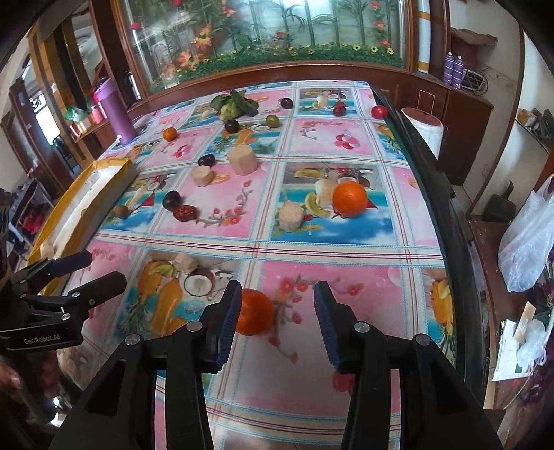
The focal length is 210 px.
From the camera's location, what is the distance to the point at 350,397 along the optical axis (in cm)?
10.8

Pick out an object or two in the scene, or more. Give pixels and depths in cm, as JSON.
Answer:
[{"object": "worktop", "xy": [346, 145], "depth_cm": 28.7}, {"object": "dark plums", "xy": [172, 200], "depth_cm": 24.1}, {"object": "small red fruit", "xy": [380, 111], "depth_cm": 32.4}, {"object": "pale cut cylinders", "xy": [242, 159], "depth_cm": 25.2}]

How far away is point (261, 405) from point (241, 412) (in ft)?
0.05

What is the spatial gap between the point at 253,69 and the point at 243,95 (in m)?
0.86

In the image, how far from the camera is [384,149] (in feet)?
0.89

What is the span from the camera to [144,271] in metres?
0.20

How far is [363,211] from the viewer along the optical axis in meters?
0.21

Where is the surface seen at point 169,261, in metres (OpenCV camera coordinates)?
(-0.113, 0.032, 0.206)

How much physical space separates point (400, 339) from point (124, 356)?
0.11 m

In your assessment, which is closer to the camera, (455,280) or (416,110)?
(455,280)

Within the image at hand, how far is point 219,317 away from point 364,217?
173 mm

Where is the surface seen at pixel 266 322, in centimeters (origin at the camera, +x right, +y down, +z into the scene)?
(-0.6, 6.4, 13.9)

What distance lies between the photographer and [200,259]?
20.2 cm

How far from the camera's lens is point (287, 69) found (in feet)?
3.10

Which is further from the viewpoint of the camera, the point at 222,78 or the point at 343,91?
the point at 222,78

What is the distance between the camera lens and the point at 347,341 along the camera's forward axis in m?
0.07

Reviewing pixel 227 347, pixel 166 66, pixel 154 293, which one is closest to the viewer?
pixel 227 347

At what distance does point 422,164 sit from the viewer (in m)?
0.23
